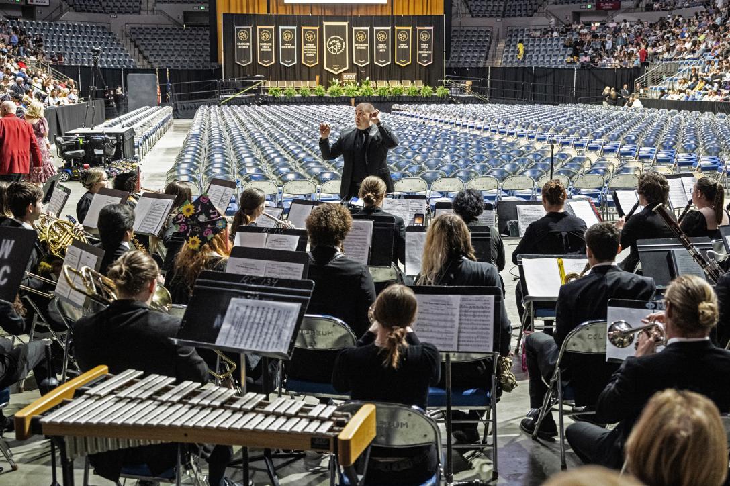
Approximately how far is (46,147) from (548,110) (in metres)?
18.2

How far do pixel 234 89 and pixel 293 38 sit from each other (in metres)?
4.55

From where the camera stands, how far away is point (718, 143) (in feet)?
47.4

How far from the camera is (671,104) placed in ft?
85.7

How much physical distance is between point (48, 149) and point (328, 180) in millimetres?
5614

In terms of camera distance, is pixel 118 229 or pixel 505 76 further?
pixel 505 76

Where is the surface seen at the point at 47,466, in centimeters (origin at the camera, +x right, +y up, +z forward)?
(-174, -122, 421)

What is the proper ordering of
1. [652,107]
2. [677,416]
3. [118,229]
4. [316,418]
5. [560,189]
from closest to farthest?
[677,416], [316,418], [118,229], [560,189], [652,107]

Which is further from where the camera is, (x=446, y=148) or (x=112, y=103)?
(x=112, y=103)

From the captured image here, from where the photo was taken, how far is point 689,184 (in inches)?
318

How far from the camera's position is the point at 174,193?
21.4 ft

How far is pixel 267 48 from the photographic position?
39625mm

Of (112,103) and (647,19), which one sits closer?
(112,103)

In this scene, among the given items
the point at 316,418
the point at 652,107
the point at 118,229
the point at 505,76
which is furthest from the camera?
the point at 505,76

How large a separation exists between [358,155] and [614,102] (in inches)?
1044

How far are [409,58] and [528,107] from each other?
12.8m

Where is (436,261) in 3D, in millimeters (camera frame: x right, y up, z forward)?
(411, -107, 4445)

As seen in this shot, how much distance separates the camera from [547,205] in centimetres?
599

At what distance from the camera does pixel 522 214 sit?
6.71 m

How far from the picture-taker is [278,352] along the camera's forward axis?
2.99m

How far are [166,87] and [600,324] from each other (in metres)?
34.3

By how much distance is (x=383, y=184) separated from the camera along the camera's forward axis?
20.1ft

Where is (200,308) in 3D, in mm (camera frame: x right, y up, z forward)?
(-682, -271, 3189)
